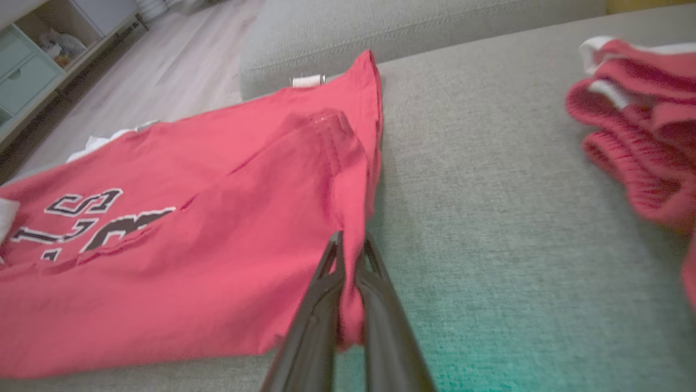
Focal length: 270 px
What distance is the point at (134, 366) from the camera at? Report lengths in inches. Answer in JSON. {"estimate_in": 5}
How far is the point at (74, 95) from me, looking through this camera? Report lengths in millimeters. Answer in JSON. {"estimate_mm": 1780}
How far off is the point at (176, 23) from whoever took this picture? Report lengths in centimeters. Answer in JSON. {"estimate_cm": 203}
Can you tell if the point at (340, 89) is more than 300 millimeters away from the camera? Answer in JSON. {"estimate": false}
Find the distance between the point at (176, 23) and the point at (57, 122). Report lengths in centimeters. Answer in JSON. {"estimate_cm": 114}
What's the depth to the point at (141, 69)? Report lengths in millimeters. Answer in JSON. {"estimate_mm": 1644}
